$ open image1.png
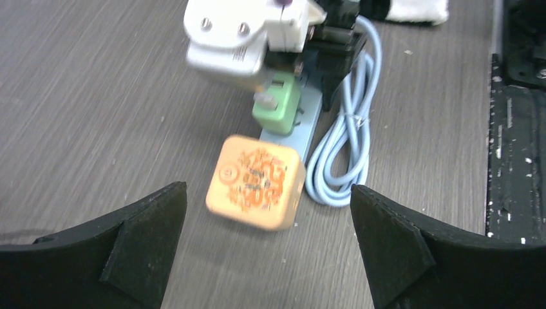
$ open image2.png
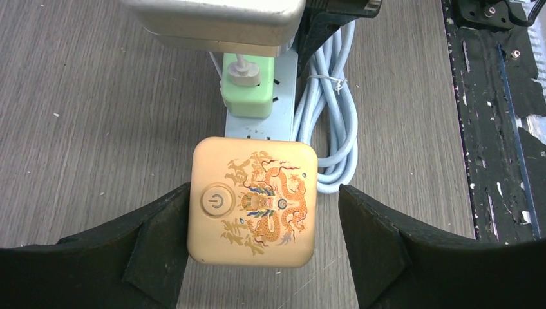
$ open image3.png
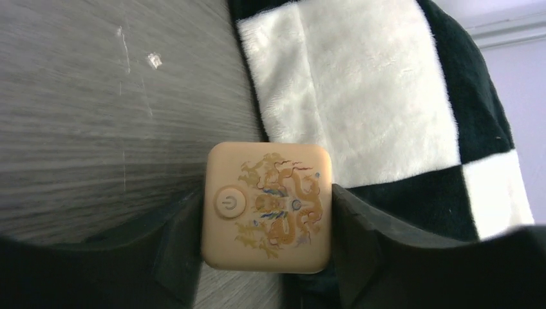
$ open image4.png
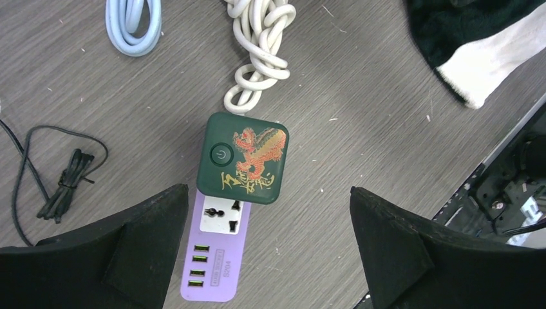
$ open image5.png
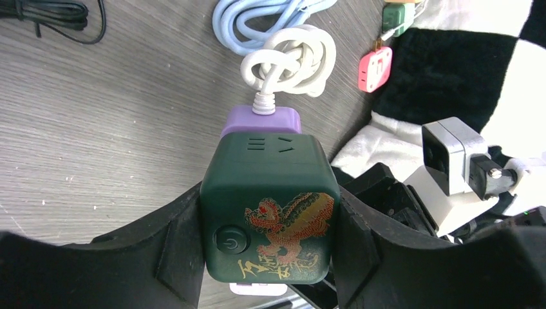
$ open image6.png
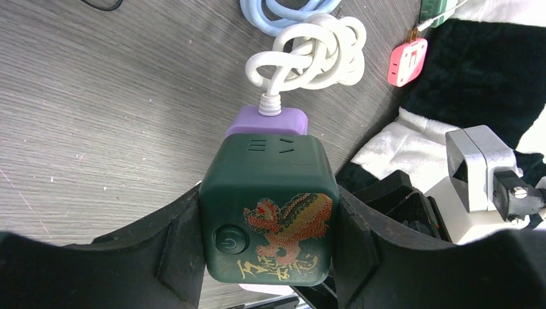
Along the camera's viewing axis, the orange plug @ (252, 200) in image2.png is 10.7 centimeters out.
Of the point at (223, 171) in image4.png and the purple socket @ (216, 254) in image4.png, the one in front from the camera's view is the point at (223, 171) in image4.png.
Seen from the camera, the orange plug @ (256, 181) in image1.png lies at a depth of 17.8 centimeters.
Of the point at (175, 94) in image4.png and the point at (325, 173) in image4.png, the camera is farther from the point at (325, 173) in image4.png.
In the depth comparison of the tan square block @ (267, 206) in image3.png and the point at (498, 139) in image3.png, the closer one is the tan square block @ (267, 206) in image3.png.
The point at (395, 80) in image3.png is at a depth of 20.2 centimeters.
